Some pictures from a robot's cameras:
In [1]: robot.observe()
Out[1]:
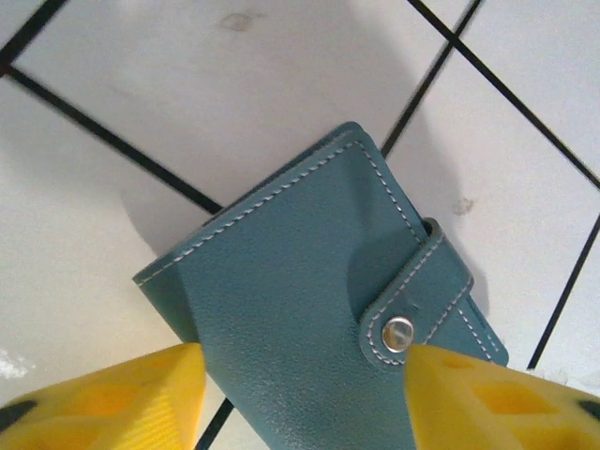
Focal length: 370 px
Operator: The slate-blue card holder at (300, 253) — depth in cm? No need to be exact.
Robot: approximately 10 centimetres
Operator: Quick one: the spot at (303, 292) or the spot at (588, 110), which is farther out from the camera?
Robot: the spot at (588, 110)
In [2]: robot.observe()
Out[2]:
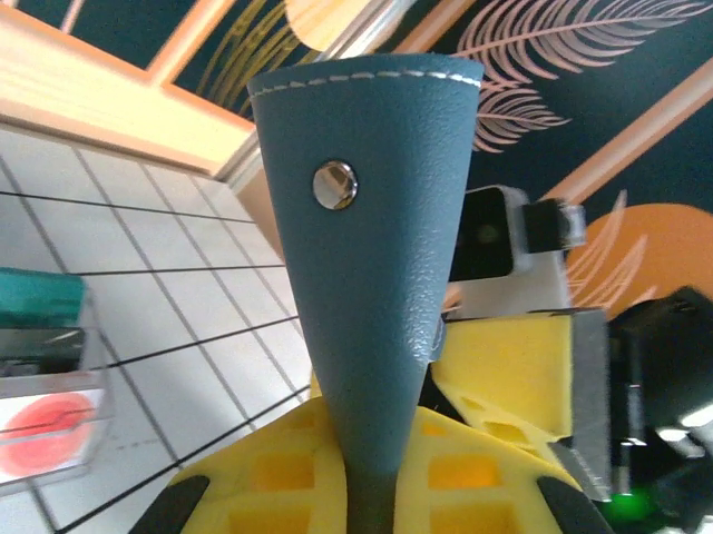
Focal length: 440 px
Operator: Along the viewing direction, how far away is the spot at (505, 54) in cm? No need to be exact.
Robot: approximately 68 centimetres
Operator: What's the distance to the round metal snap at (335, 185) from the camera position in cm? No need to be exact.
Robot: approximately 6 centimetres
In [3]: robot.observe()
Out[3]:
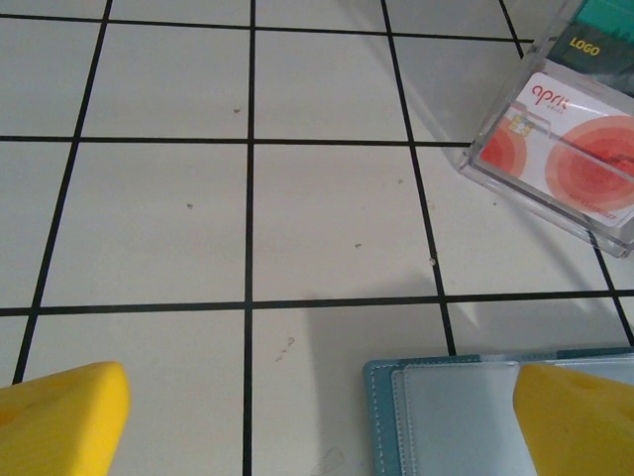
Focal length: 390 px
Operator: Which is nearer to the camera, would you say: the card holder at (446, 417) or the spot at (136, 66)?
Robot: the card holder at (446, 417)
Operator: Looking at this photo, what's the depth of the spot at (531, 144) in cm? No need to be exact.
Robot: approximately 22 centimetres
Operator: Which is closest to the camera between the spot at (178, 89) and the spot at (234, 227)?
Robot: the spot at (234, 227)
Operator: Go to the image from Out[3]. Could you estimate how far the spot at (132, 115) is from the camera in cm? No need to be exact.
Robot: approximately 23 centimetres
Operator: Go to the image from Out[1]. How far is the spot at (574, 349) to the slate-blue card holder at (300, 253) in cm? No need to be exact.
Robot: approximately 13 centimetres
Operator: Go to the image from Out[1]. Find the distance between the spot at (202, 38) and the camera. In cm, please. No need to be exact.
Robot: approximately 11 centimetres
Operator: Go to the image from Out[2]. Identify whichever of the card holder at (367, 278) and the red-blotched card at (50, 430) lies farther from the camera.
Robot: the red-blotched card
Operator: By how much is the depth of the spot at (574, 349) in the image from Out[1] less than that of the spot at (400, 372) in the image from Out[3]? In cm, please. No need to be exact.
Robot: 3 centimetres
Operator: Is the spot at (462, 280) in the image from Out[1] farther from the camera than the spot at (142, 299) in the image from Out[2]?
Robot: nope
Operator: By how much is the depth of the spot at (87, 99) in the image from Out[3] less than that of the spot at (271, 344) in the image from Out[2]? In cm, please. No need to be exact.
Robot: 34 centimetres
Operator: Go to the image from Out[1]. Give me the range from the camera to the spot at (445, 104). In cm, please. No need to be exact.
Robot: approximately 13 centimetres
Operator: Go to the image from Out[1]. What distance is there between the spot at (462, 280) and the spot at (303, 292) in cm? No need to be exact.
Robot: approximately 5 centimetres
